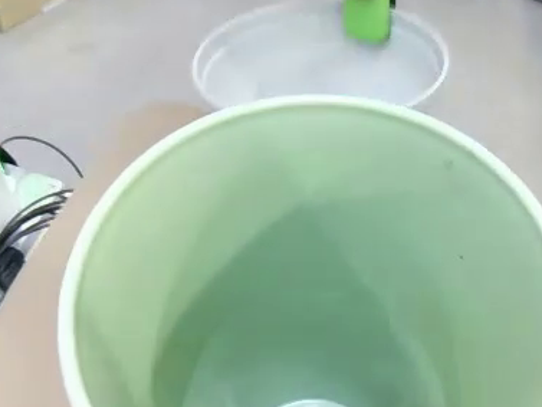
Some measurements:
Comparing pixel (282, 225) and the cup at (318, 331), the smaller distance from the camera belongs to pixel (282, 225).
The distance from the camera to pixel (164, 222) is eleven centimetres.
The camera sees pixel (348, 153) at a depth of eleven centimetres.
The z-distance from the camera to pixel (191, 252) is twelve centimetres.
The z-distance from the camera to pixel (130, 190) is ten centimetres.
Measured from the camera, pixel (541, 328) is nine centimetres away.
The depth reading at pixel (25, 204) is sixty-eight centimetres.
